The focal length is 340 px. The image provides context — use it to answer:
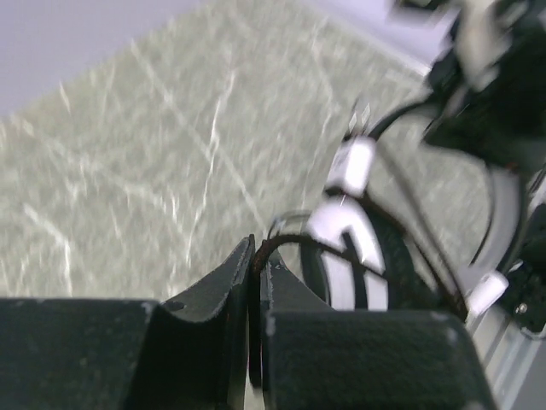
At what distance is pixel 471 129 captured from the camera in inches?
8.51

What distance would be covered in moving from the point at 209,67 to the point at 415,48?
0.41 metres

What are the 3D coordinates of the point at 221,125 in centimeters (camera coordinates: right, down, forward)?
(-8.3, -13.3, 54.9)

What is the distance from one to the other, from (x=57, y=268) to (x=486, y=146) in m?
0.49

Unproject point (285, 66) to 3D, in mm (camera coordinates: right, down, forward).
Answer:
(25, -262, 619)

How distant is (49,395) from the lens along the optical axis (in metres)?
0.03

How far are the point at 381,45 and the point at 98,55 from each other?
54.0cm

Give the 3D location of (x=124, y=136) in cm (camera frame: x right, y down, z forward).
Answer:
(-23.6, -11.3, 53.1)

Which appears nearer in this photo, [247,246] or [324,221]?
[247,246]

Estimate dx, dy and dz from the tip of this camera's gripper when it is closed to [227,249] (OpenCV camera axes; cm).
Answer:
(-5.5, 4.0, 30.8)

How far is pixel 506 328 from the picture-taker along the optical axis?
0.43 metres

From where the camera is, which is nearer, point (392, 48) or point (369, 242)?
point (369, 242)

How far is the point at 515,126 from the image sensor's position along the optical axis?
186 millimetres

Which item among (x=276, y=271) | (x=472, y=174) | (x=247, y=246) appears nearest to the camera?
(x=276, y=271)

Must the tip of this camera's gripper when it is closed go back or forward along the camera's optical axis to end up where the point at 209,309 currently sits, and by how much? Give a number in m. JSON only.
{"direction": "back", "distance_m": 0.076}

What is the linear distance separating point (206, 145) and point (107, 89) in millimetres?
215

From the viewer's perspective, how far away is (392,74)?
62.5 centimetres

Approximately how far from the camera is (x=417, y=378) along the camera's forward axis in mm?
29

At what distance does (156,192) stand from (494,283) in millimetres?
422

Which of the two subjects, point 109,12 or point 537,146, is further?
point 109,12

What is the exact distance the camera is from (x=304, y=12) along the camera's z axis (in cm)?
69.4

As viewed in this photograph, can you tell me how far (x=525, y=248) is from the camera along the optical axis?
1.497 feet

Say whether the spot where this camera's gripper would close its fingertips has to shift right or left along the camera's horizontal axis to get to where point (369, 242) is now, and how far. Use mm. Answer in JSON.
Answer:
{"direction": "right", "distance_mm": 65}

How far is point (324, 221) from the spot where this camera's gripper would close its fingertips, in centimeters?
8.1

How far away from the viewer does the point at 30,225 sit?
0.46m

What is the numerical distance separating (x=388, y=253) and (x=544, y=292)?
386 mm

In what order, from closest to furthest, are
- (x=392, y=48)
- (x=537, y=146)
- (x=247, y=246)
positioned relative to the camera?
1. (x=247, y=246)
2. (x=537, y=146)
3. (x=392, y=48)
